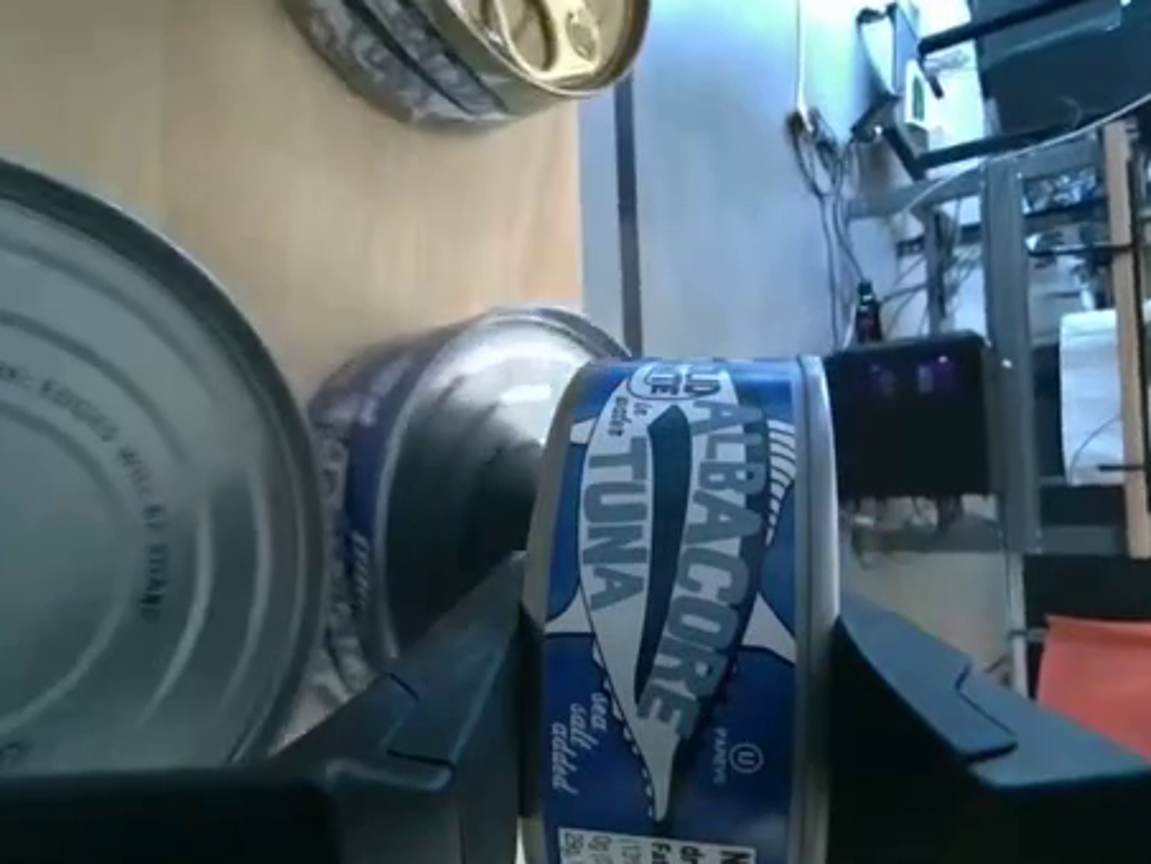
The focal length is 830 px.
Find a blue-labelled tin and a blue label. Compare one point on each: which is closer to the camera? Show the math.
Blue-labelled tin: at (431, 411), depth: about 13.0 cm
Blue label: at (668, 646), depth: about 8.4 cm
Comparison: 8.4 < 13.0
Closer: blue label
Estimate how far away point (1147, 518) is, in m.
2.322
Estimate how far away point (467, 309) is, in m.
0.181
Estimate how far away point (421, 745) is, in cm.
6.2
